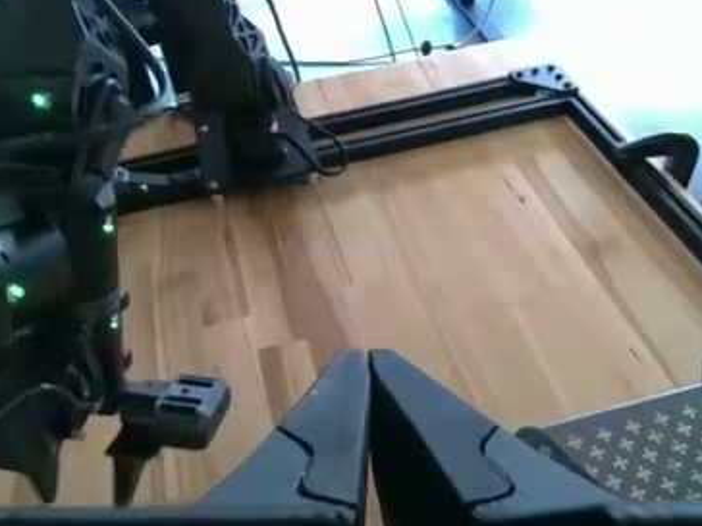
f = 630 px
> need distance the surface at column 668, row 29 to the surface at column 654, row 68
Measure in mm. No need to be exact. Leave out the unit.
310
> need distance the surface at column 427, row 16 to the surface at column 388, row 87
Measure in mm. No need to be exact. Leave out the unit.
2053
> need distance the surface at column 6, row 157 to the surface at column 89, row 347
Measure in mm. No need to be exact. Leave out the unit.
107
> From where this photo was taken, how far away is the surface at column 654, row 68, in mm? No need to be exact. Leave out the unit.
2339
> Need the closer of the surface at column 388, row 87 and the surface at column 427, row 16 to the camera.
surface at column 388, row 87
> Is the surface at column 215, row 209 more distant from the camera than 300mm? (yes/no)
yes
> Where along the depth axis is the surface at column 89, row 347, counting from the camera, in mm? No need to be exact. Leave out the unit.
329
